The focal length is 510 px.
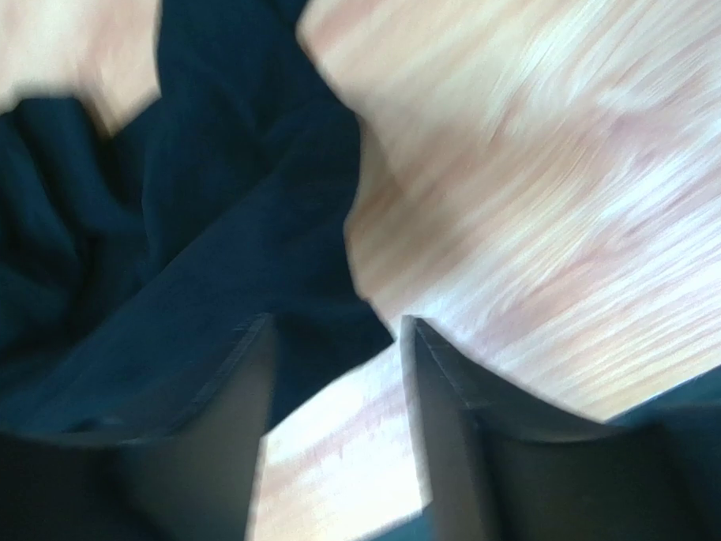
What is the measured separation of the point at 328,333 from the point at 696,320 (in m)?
0.186

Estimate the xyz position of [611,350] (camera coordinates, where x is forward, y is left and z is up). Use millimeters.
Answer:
(258, -125, -40)

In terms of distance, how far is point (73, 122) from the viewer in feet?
1.115

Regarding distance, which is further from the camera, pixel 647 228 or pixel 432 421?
pixel 647 228

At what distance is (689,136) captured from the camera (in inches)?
9.08

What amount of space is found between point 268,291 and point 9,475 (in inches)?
10.37

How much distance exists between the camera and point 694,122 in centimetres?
22.9

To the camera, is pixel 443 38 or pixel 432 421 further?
pixel 443 38

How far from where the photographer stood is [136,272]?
1.151 feet

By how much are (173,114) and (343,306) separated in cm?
16.1

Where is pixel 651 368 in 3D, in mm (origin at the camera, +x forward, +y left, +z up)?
(253, -142, -48)

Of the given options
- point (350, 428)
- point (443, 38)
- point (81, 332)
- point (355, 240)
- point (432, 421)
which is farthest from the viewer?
point (81, 332)

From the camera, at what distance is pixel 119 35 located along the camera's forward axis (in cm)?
33.2

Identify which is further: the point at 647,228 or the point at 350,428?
the point at 350,428

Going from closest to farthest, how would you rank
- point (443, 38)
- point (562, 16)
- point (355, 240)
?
1. point (562, 16)
2. point (443, 38)
3. point (355, 240)

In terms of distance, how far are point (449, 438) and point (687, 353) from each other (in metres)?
0.206

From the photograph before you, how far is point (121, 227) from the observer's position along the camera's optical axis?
347 mm

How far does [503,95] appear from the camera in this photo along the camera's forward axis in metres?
0.255

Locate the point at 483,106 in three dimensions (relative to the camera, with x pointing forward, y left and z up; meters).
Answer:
(0.259, -0.062, 0.083)

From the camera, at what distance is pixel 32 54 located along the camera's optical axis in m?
0.364

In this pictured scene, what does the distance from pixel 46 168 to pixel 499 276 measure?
1.040ft

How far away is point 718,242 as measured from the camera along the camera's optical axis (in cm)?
23.4

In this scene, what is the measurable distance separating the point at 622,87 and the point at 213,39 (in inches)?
8.84
